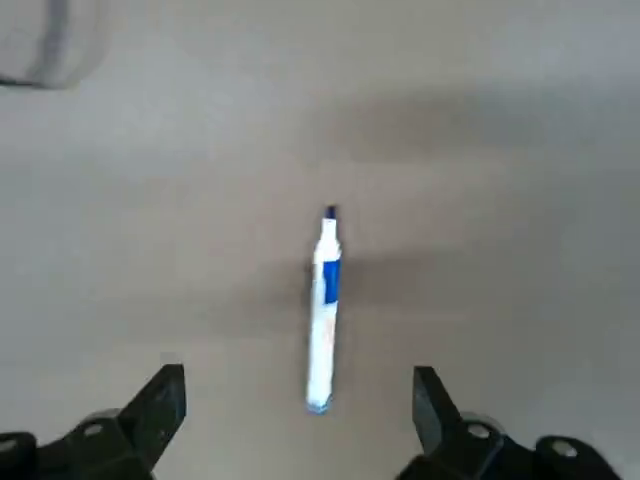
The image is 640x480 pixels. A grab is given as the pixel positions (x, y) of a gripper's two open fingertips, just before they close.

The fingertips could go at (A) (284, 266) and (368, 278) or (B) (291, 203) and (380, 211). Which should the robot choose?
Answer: A

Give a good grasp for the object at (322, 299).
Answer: [[294, 305], [353, 313]]

